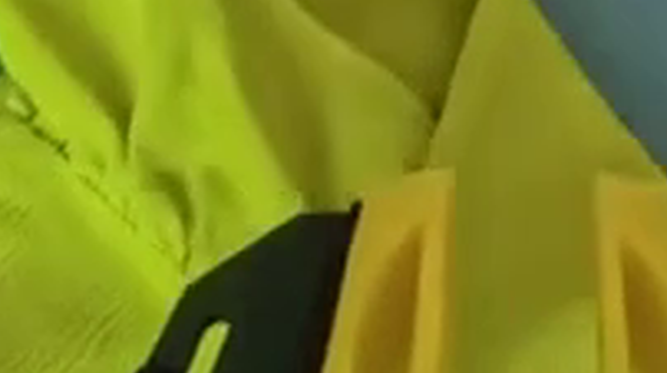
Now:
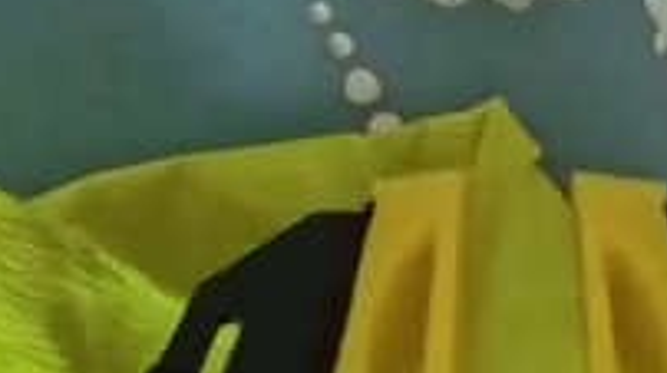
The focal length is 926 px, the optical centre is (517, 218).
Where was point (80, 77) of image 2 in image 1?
out of view
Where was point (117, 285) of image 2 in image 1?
out of view
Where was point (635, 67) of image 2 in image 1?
out of view
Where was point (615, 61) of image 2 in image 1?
out of view
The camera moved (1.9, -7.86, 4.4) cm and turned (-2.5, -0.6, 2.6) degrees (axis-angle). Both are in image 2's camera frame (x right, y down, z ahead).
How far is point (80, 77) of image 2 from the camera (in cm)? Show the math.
Match in image 1: out of view, so can't triangulate
Depth ≈ 22.9 cm
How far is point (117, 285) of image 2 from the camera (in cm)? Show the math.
Match in image 1: out of view, so can't triangulate
Depth ≈ 17.9 cm
